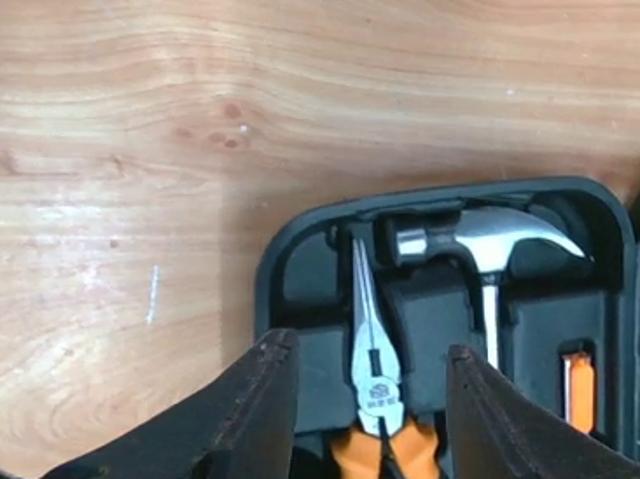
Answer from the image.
<question>How far does the small screwdriver at (x=577, y=387) lie from the point of view of this shot?
[a] 25.5 centimeters
[b] 8.9 centimeters
[c] 43.2 centimeters
[d] 15.0 centimeters</question>
<answer>[a] 25.5 centimeters</answer>
<question>Tell me the distance between the pliers at (x=389, y=455) and the small screwdriver at (x=577, y=387).
[a] 7.8 centimeters
[b] 2.6 centimeters
[c] 4.5 centimeters</question>
<answer>[a] 7.8 centimeters</answer>
<question>What is the distance between the camera and the hammer at (x=485, y=233)?
[a] 11.5 centimeters
[b] 24.5 centimeters
[c] 52.2 centimeters</question>
<answer>[b] 24.5 centimeters</answer>
<question>Is the pliers at (x=389, y=455) less than 12 centimeters out from the lens?
[a] No
[b] Yes</question>
<answer>[a] No</answer>
<question>camera to the spot at pixel (x=74, y=376) distance pls
[a] 50.2 centimeters
[b] 25.4 centimeters
[c] 99.2 centimeters
[d] 12.9 centimeters</question>
<answer>[b] 25.4 centimeters</answer>
